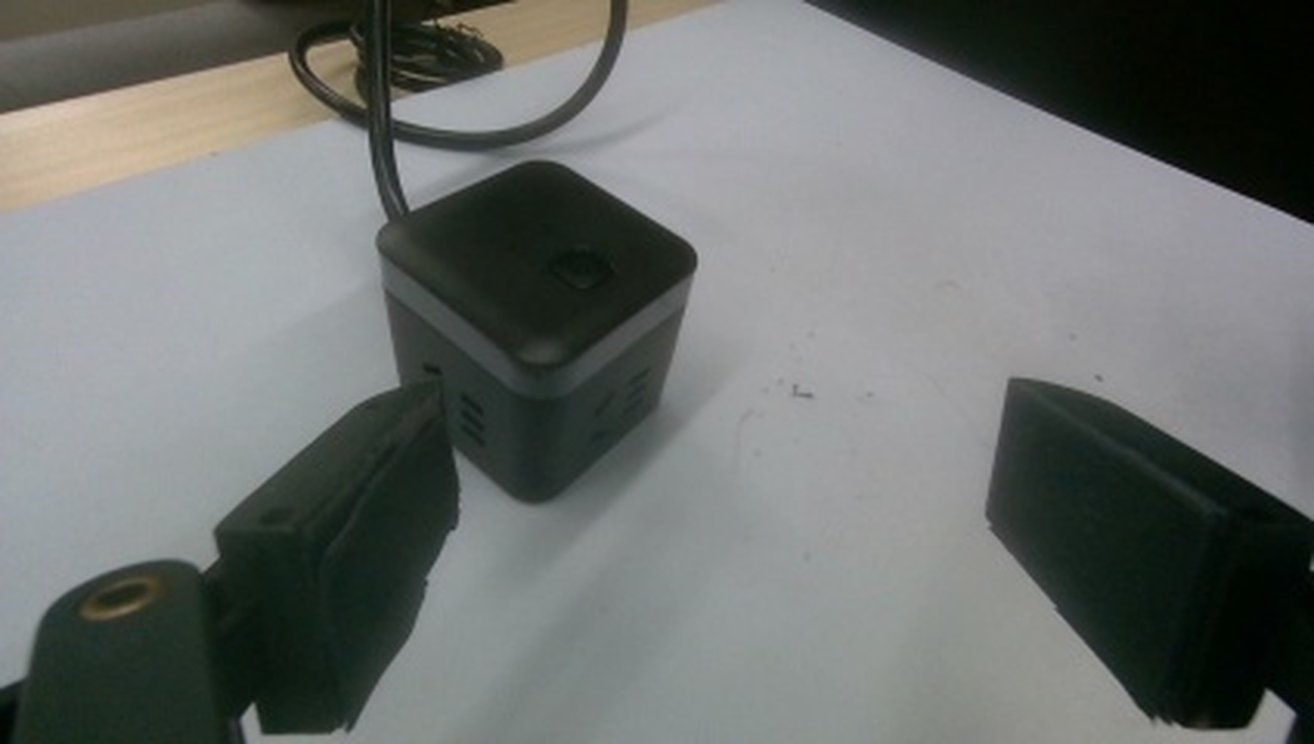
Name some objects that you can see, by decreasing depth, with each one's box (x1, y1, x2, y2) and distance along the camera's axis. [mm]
coiled black cable: [347, 22, 505, 96], 355 mm
black cube power strip: [378, 161, 697, 502], 146 mm

